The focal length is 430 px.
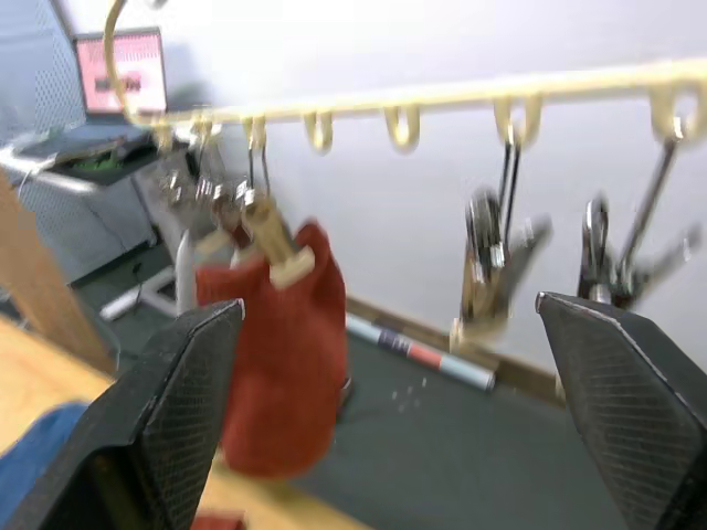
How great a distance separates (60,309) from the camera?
464mm

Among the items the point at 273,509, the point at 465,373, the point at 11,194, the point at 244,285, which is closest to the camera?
the point at 244,285

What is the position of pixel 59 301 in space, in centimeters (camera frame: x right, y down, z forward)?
(-31.8, 4.2, 46.1)

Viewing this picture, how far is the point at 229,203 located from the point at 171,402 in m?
0.14

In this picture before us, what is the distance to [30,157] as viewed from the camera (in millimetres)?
1083

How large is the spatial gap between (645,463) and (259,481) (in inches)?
11.58

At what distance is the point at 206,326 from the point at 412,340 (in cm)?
123.2

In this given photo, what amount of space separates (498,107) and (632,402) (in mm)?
107

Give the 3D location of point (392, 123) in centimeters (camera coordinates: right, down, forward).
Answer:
(1.6, -5.6, 17.1)

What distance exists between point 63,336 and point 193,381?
49.8cm

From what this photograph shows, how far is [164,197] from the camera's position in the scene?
0.22 metres

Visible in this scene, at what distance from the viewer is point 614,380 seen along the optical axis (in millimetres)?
76

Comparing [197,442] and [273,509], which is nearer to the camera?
[197,442]

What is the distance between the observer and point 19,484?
31.0 centimetres

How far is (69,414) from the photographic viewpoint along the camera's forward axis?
0.36 metres

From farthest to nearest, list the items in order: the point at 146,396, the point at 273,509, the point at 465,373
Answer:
the point at 465,373 > the point at 273,509 > the point at 146,396

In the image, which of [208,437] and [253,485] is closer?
[208,437]

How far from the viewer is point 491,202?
16.1 centimetres

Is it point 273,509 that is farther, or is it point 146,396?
point 273,509

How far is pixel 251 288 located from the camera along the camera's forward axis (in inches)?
8.41

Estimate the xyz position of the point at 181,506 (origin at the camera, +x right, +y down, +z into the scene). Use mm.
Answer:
(-28, 39, 69)

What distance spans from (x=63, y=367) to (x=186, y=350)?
1.404 ft

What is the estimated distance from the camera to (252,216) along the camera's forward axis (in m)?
0.20
